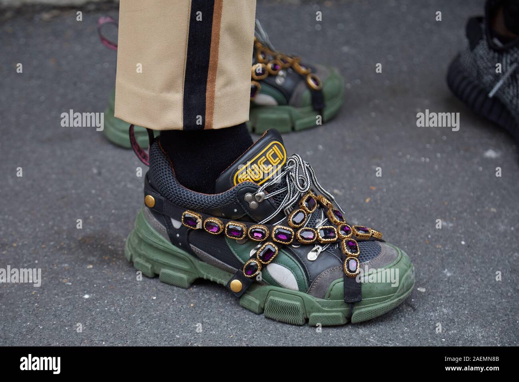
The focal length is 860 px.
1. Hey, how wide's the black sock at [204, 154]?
8 cm
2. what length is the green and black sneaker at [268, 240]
28 cm
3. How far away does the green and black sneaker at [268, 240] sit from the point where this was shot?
85 cm
